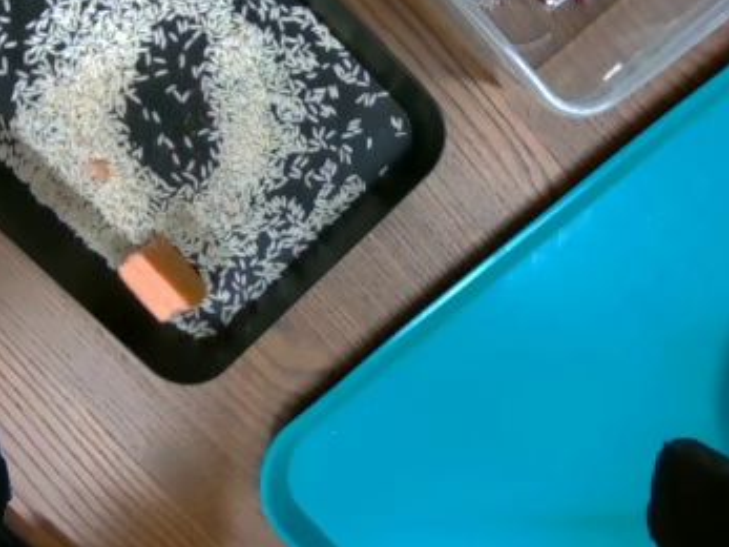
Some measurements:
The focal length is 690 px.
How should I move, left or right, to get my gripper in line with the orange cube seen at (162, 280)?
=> left
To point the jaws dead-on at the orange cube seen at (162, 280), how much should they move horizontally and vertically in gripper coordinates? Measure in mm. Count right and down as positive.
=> -79, 95
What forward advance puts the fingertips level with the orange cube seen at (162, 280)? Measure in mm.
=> 207
